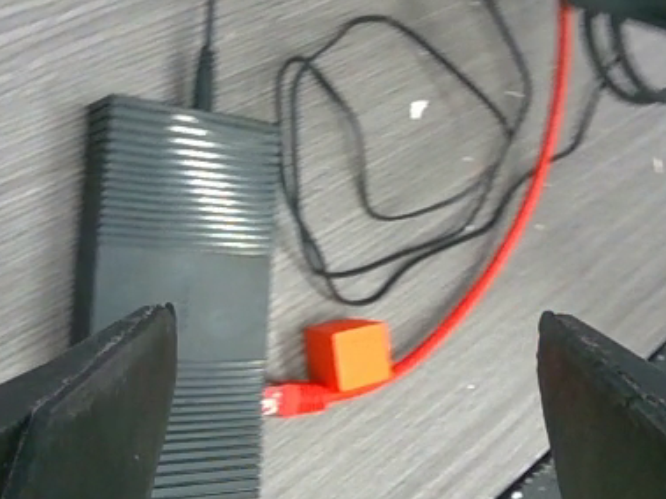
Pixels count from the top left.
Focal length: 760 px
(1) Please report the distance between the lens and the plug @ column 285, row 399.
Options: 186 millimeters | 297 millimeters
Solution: 297 millimeters
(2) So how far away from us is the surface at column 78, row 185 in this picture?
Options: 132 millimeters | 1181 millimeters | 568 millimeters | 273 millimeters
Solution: 273 millimeters
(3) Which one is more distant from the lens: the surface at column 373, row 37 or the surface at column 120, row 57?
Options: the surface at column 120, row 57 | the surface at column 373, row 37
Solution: the surface at column 373, row 37
